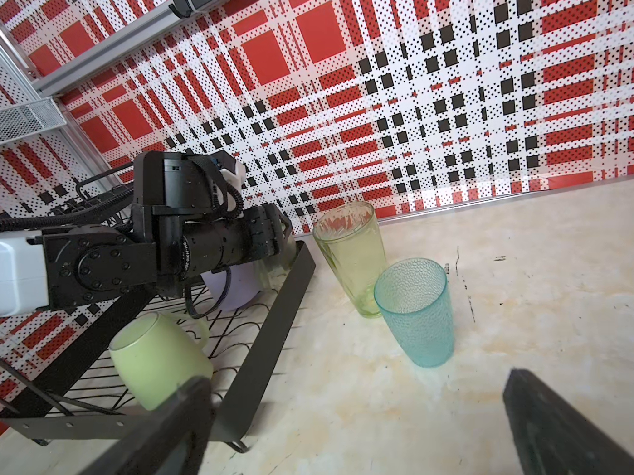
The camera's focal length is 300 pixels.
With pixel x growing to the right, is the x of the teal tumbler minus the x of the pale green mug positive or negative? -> positive
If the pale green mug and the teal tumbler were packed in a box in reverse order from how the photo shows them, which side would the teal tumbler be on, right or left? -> left
